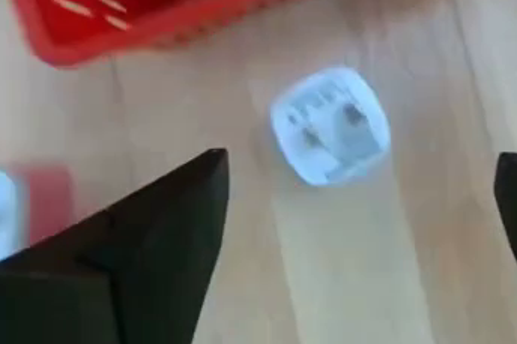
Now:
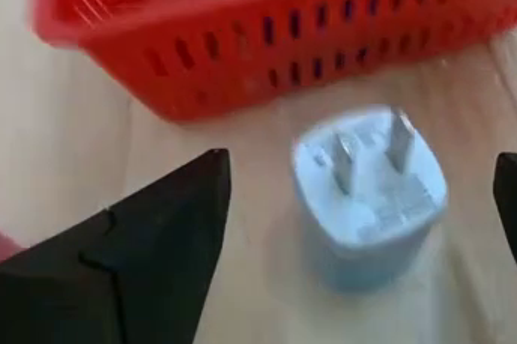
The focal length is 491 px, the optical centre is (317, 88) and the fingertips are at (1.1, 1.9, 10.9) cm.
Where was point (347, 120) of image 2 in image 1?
[314, 80]
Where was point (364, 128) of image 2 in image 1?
[327, 88]
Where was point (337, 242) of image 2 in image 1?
[309, 183]
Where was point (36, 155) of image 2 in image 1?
[40, 89]
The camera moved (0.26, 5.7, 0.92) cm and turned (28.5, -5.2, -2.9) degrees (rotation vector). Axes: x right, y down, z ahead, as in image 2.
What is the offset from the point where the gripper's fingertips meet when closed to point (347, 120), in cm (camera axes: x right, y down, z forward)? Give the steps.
Same point in image 1: (314, 80)
Lens distortion: small
Corrected for the turn = (314, 80) rotated by (-28.5, 5.2, 2.9) degrees = (356, 346)
Parallax in y = 346 - 120 = 226 px
Pixels from centre = 346 - 88 = 258 px
Depth = (focal length · move down - pixels from centre · move ahead) / parallax = (491 · 5.7 - 258 · 0.92) / 226 = (2798.7 - 237.36) / 226 = 2561.34 / 226 = 11.3 cm
Right of the camera = (x - centre x) · depth / focal length = (347 - 317) · 11.3 / 491 = 0.7 cm
Down from the camera = (y - centre y) · depth / focal length = (120 - 88) · 11.3 / 491 = 0.7 cm
Offset = (right, down, depth) - fingertips = (0.7, 0.7, 11.3) - (1.1, 1.9, 10.9) = (-0.4, -1.2, 0.4) cm
Between the fingers? maybe
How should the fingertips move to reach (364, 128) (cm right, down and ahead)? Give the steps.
Same point in image 1: (327, 88)
Lens distortion: small
Corrected for the turn = (327, 88) rotated by (-28.5, 5.2, 2.9) degrees = (370, 357)
Parallax in y = 357 - 128 = 229 px
Pixels from centre = 357 - 88 = 269 px
Depth = (focal length · move down - pixels from centre · move ahead) / parallax = (491 · 5.7 - 269 · 0.92) / 229 = (2798.7 - 247.48) / 229 = 2551.22 / 229 = 11.1 cm
Right of the camera = (x - centre x) · depth / focal length = (364 - 317) · 11.1 / 491 = 1.1 cm
Down from the camera = (y - centre y) · depth / focal length = (128 - 88) · 11.1 / 491 = 0.9 cm
Offset = (right, down, depth) - fingertips = (1.1, 0.9, 11.1) - (1.1, 1.9, 10.9) = (0.0, -1.0, 0.2) cm
Between the fingers? maybe
